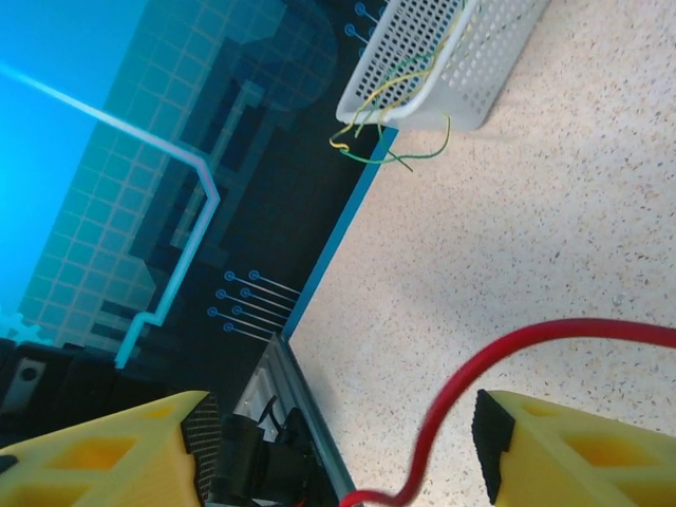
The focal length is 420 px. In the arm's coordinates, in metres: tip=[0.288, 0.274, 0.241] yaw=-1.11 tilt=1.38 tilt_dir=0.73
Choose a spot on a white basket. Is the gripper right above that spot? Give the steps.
White basket: pixel (484, 32)
Going straight down, the gripper lands: right of the picture
Offset right in the picture ≈ 0.050 m (measured in the arm's xy plane; from this camera angle, the point appears left of the landing spot)
Offset up in the picture ≈ 0.413 m
Picture right, in the arm's axes = (cos(yaw), sin(yaw)) = (cos(-1.11), sin(-1.11)) = (0.445, -0.896)
Picture up, in the arm's axes = (-sin(yaw), cos(yaw)) = (0.896, 0.445)
Move = offset right · picture right + offset up · picture up = 0.050 · (0.445, -0.896) + 0.413 · (0.896, 0.445) = (0.392, 0.139) m
Goal = tip + move = (0.288, 0.274) + (0.392, 0.139) = (0.680, 0.413) m
Length of the move = √(0.392² + 0.139²) = 0.416 m
Lined up (within 0.02 m)? 0.416 ≥ 0.02, so no
